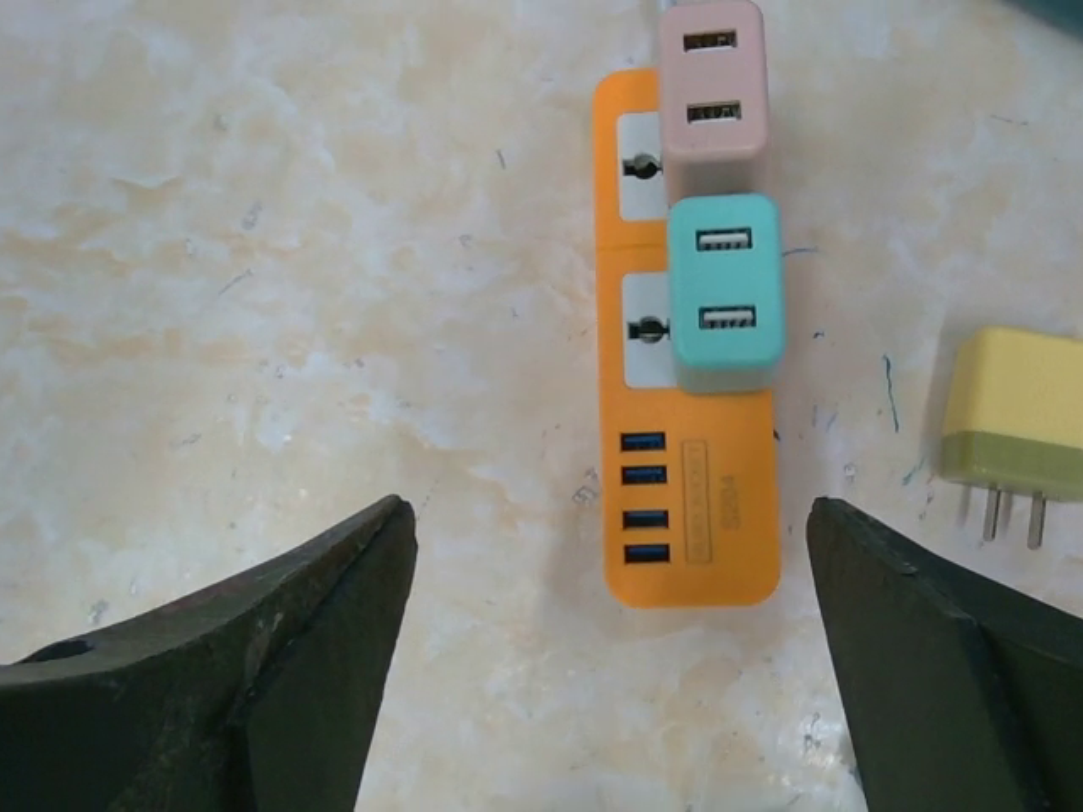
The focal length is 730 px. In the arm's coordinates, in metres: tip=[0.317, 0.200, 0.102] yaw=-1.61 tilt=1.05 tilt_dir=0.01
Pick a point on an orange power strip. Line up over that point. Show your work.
Orange power strip: pixel (687, 444)
Going straight down, the gripper lands at: (638, 520)
Offset right in the picture: about 0.014 m
Offset up in the picture: about 0.022 m
Picture right, in the arm's axes = (cos(yaw), sin(yaw)) = (cos(-1.61), sin(-1.61)) = (-0.039, -0.999)
Picture up, in the arm's axes = (-sin(yaw), cos(yaw)) = (0.999, -0.039)
Move = offset right * picture right + offset up * picture up = 0.014 * (-0.039, -0.999) + 0.022 * (0.999, -0.039) = (0.021, -0.015) m
New position = tip + move = (0.317, 0.200) + (0.021, -0.015) = (0.338, 0.185) m
Distance to move = sqrt(0.021^2 + (-0.015)^2) = 0.026 m
Lined up already (within 0.02 m)? 0.026 >= 0.02, so no
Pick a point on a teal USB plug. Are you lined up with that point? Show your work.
Teal USB plug: pixel (723, 227)
Going straight down, the gripper lands at: (638, 520)
Offset right in the picture: about 0.023 m
Offset up in the picture: about 0.064 m
Picture right, in the arm's axes = (cos(yaw), sin(yaw)) = (cos(-1.61), sin(-1.61)) = (-0.039, -0.999)
Picture up, in the arm's axes = (-sin(yaw), cos(yaw)) = (0.999, -0.039)
Move = offset right * picture right + offset up * picture up = 0.023 * (-0.039, -0.999) + 0.064 * (0.999, -0.039) = (0.063, -0.025) m
New position = tip + move = (0.317, 0.200) + (0.063, -0.025) = (0.380, 0.175) m
Distance to move = sqrt(0.063^2 + (-0.025)^2) = 0.068 m
Lined up (within 0.02 m)? 0.068 >= 0.02, so no
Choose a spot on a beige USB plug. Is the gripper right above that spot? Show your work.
Beige USB plug: pixel (713, 32)
Going straight down, the gripper lands at: (638, 520)
Offset right in the picture: about 0.022 m
Offset up in the picture: about 0.112 m
Picture right, in the arm's axes = (cos(yaw), sin(yaw)) = (cos(-1.61), sin(-1.61)) = (-0.039, -0.999)
Picture up, in the arm's axes = (-sin(yaw), cos(yaw)) = (0.999, -0.039)
Move = offset right * picture right + offset up * picture up = 0.022 * (-0.039, -0.999) + 0.112 * (0.999, -0.039) = (0.111, -0.026) m
New position = tip + move = (0.317, 0.200) + (0.111, -0.026) = (0.428, 0.174) m
Distance to move = sqrt(0.111^2 + (-0.026)^2) = 0.114 m
Lined up (within 0.02 m)? 0.114 >= 0.02, so no
